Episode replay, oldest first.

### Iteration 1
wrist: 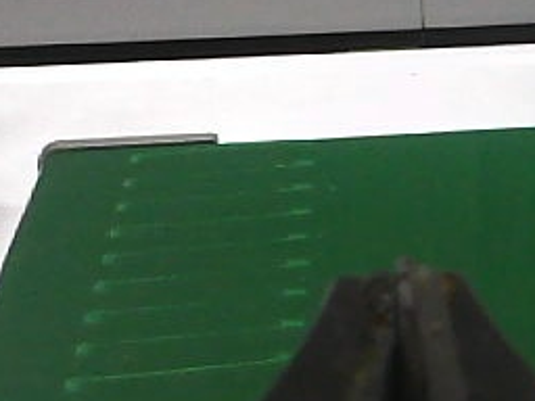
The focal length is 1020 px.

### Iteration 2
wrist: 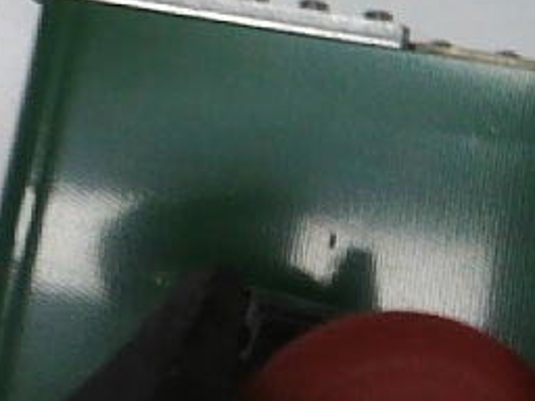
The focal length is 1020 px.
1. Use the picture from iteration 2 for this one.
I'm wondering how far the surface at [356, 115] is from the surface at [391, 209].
0.8 in
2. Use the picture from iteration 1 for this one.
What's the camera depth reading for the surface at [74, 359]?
14.9 in
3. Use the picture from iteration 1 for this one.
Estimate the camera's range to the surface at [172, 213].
16.9 in
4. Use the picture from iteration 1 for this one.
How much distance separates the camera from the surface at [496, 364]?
3.6 in
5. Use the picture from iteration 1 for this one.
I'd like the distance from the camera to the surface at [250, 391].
14.1 in
